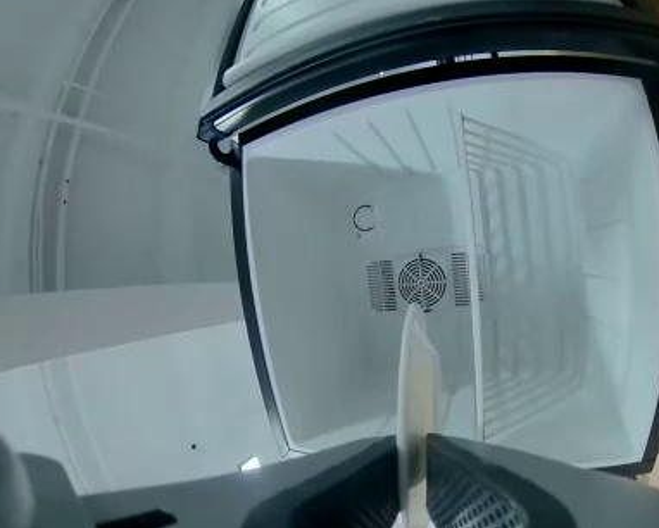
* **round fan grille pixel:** column 418, row 283
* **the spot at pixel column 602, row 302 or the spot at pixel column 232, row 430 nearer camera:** spot at pixel column 602, row 302
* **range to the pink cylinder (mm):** Not in this picture
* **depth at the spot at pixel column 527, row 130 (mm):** 230
